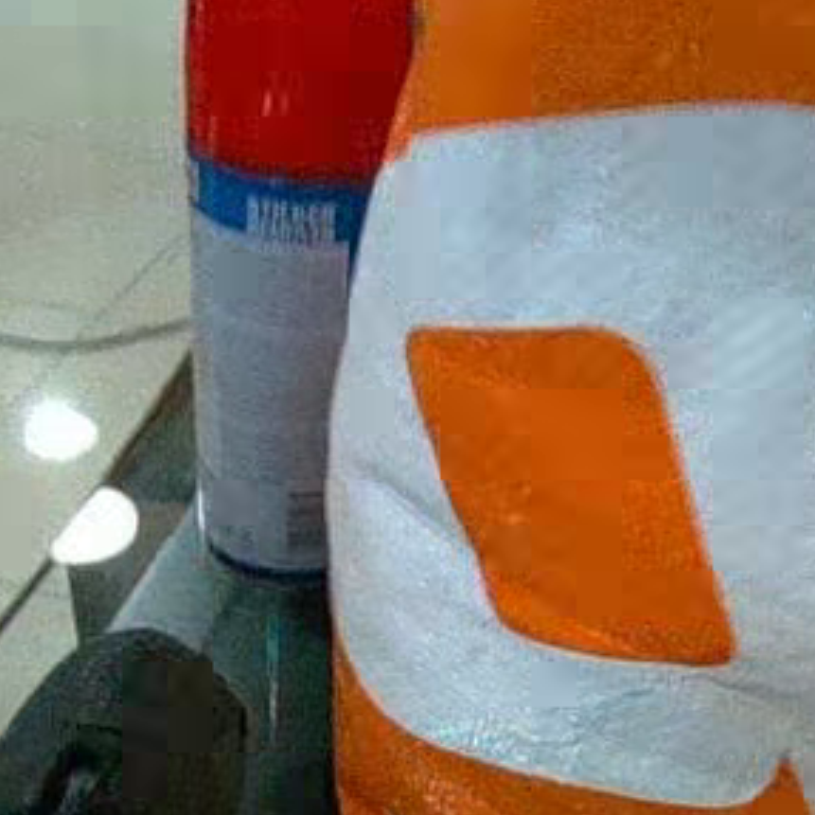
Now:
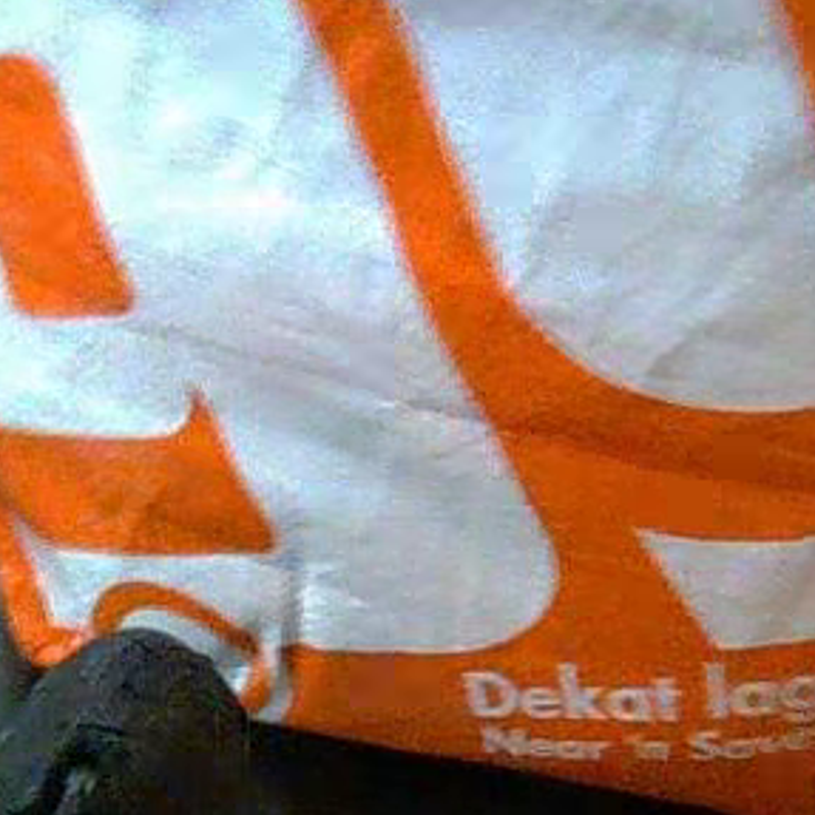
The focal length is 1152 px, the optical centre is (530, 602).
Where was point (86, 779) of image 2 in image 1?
on the gripper
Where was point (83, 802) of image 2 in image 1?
on the gripper
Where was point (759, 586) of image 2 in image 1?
out of view
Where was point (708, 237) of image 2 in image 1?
out of view
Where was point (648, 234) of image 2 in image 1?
out of view
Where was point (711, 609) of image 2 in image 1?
out of view
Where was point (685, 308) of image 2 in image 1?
out of view
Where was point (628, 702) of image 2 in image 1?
out of view
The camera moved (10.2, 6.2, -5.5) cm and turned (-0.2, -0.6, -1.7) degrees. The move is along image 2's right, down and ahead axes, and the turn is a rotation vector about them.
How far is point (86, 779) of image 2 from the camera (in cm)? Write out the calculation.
Same point in image 1: it moves with the camera, so can't triangulate
Depth ≈ 7.4 cm
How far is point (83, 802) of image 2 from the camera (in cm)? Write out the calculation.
Same point in image 1: it moves with the camera, so can't triangulate
Depth ≈ 7.2 cm
